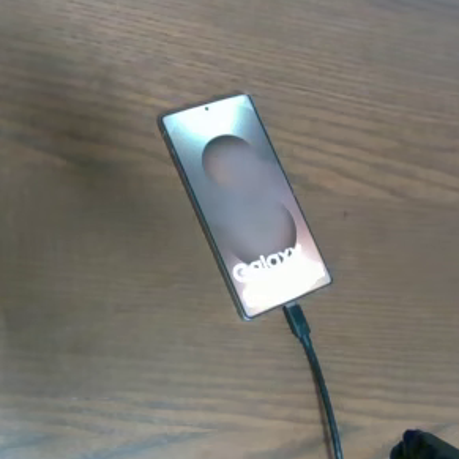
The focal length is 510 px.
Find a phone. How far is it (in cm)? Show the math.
Location: (270, 262)
Edges: (200, 102), (288, 302)
Size in pixels = √((288 - 200)² + (302 - 102)²) = 219 px
Real size ≈ 16.1 cm
Depth = focal length × real size / size in pixels = 510 × 16.1 / 219 = 37.5 cm
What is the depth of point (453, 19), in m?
0.489
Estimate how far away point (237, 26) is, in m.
0.418
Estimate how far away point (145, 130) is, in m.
0.375
